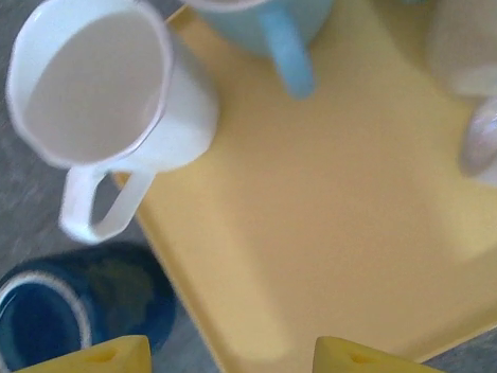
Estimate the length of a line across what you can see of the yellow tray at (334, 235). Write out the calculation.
Actual size ≈ 21.6 cm
Opposite edges: (157, 254), (471, 105)
Size in the image = √((471 − 157)² + (254 − 105)²) = 348 px
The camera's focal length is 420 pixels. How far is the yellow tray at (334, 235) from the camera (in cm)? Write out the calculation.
Depth = focal length × actual size / size in the image = 420 × 21.6 / 348 = 26.1 cm
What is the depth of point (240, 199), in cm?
27.9
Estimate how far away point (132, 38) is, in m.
0.21
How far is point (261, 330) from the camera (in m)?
0.27
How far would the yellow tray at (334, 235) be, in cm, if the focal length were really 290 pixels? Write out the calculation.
Depth = focal length × actual size / size in the image = 290 × 21.6 / 348 = 18.0 cm
